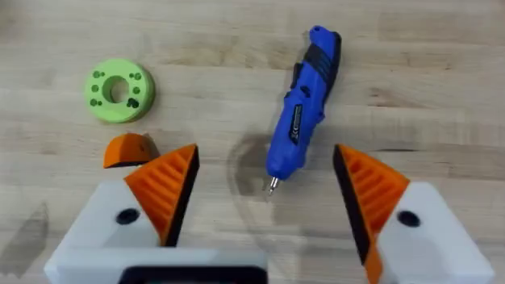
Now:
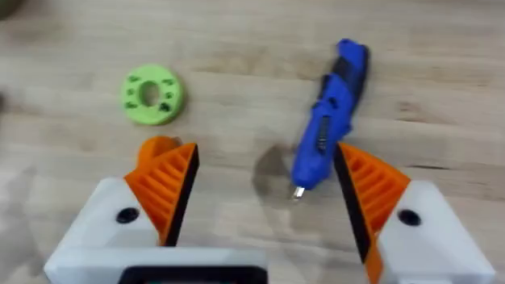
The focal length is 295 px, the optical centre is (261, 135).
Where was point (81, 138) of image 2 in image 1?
[44, 139]
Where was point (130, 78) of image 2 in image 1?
[94, 74]
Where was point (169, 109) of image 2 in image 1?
[137, 105]
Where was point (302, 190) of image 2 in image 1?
[275, 180]
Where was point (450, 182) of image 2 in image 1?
[421, 165]
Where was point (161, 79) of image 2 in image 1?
[128, 73]
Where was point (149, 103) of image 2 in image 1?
[116, 99]
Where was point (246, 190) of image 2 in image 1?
[219, 183]
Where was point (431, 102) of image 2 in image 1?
[401, 87]
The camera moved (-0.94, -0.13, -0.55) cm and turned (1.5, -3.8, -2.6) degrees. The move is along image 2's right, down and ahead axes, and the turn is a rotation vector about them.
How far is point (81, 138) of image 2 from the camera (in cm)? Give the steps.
Same point in image 1: (44, 139)
Lens distortion: small
Without the rotation = (44, 139) rotated by (-1.5, 3.8, 2.6) degrees = (73, 137)
Shift in x = 73 - 81 = -8 px, too small to triangulate
Depth ~ 44.8 cm
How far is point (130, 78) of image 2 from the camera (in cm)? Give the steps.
Same point in image 1: (94, 74)
Lens distortion: small
Without the rotation = (94, 74) rotated by (-1.5, 3.8, 2.6) degrees = (122, 77)
Shift in x = 122 - 130 = -8 px, too small to triangulate
Depth ~ 42.7 cm
